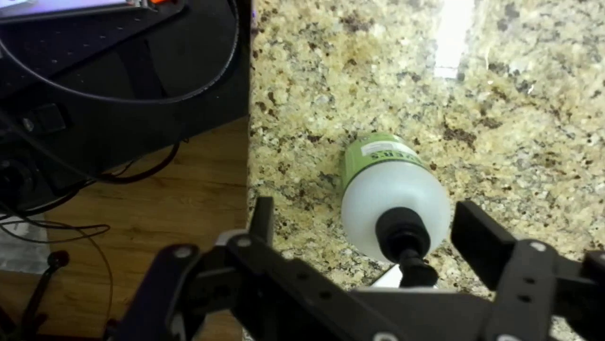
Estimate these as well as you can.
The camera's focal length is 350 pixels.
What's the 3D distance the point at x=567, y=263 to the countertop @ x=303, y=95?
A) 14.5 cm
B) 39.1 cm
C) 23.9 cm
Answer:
C
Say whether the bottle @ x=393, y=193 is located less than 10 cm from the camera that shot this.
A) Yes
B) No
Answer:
B
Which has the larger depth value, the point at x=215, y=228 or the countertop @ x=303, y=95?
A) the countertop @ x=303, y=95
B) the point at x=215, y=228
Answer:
B
